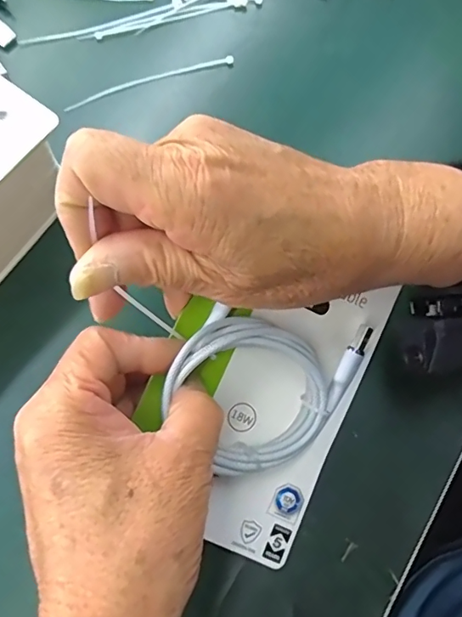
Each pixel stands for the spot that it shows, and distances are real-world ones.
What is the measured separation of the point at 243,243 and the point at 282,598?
0.605ft

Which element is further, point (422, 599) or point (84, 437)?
point (422, 599)

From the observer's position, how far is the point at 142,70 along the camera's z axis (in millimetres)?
341

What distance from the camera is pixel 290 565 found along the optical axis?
0.820ft

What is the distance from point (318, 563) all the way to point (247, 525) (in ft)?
0.134

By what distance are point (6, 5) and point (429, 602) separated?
512mm

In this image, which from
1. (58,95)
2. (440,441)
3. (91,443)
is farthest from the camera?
(58,95)

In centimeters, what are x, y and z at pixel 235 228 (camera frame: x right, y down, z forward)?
(0.2, -2.7, 16.8)

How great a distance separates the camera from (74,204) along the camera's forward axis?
6.93 inches

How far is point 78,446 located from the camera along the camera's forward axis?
182mm

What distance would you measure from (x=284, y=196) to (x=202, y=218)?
32 millimetres

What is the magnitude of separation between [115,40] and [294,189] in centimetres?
24.7

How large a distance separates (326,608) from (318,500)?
5.1 centimetres

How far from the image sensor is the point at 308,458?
25.9 centimetres

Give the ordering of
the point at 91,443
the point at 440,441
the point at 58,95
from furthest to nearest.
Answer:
the point at 58,95
the point at 440,441
the point at 91,443

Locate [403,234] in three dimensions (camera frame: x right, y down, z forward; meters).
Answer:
(0.069, -0.030, 0.198)

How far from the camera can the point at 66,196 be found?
0.575 feet

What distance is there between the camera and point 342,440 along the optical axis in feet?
0.929

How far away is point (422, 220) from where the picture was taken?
200 millimetres

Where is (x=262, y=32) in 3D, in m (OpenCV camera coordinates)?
(0.023, -0.198, 0.354)

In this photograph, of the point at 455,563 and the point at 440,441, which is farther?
the point at 455,563

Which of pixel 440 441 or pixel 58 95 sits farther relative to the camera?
pixel 58 95

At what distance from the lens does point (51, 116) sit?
0.253m
